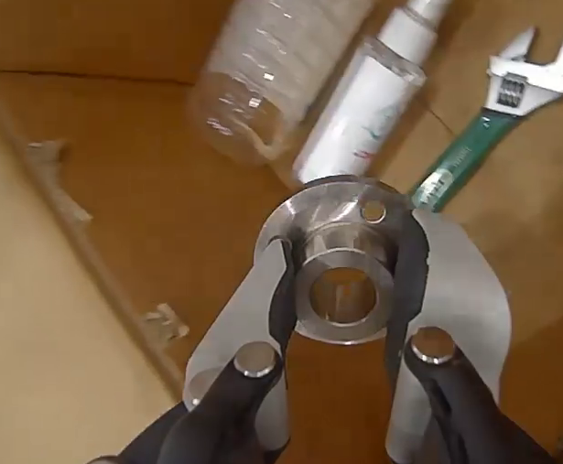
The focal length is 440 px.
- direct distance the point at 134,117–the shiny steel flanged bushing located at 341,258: 21.3 cm
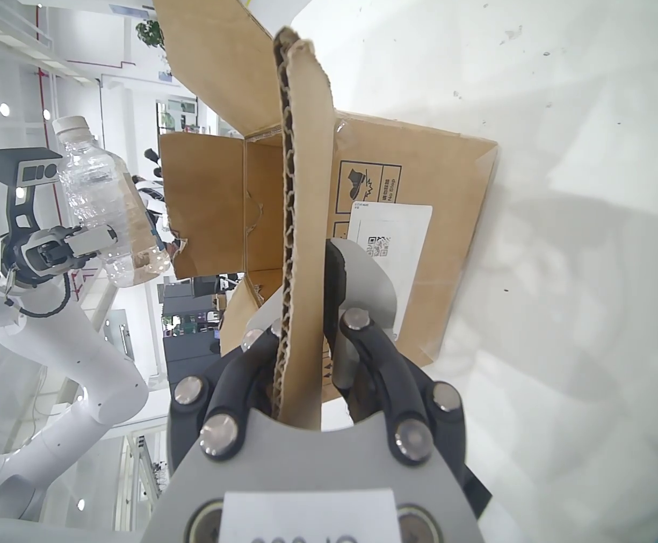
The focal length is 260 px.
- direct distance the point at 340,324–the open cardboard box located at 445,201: 15.8 cm
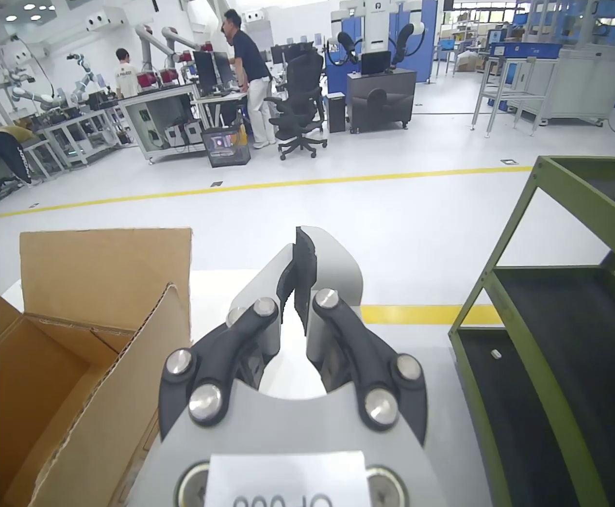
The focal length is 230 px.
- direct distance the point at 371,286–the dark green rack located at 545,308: 73.7 cm
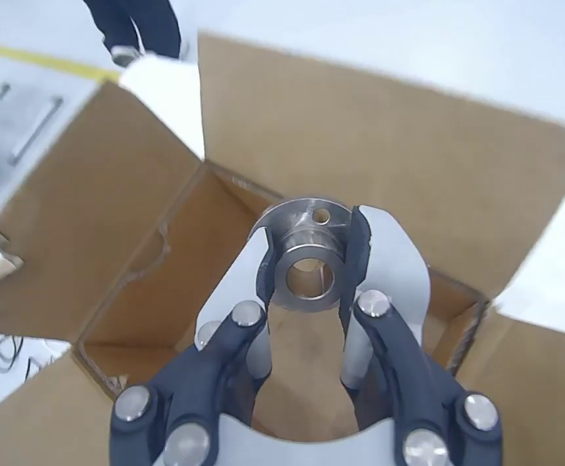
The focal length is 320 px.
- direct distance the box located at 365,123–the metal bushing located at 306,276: 12.7 cm
